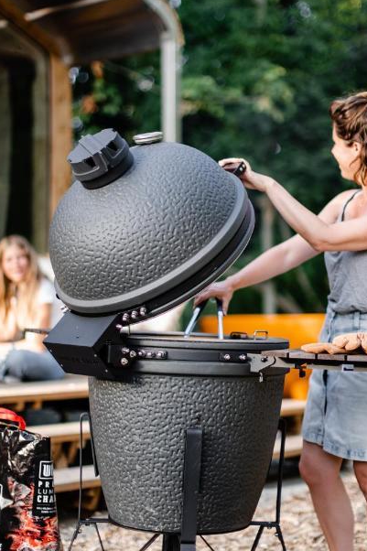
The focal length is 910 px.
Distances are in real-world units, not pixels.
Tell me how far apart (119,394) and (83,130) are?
10.7m

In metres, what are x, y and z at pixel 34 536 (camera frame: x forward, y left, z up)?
(2.90, 0.47, -0.82)

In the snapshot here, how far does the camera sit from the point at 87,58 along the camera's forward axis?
7.58 m

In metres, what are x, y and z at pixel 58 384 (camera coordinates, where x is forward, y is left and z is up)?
(4.85, 0.66, -0.58)

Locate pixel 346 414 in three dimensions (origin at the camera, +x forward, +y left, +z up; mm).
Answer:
(2783, -497, -423)

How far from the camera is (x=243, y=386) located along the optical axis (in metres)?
2.45

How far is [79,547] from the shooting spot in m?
3.89

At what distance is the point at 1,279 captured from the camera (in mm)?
5531

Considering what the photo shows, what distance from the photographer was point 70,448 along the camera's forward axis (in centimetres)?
468

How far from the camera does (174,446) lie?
2435mm

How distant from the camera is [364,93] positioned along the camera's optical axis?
2.87 meters

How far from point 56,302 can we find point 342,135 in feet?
10.9

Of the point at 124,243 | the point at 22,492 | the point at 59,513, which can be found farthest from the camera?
the point at 59,513

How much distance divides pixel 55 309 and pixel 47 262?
137 centimetres

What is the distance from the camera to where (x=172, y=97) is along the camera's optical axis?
6.39 metres

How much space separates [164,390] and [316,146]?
967 centimetres

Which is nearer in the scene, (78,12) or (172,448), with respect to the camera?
(172,448)

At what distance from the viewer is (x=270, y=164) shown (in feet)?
38.3

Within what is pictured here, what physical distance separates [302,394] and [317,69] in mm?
6637

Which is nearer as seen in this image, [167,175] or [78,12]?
[167,175]

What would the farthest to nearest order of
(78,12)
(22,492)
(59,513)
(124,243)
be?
(78,12) → (59,513) → (22,492) → (124,243)

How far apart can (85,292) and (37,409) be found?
96.4 inches

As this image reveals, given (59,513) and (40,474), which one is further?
(59,513)
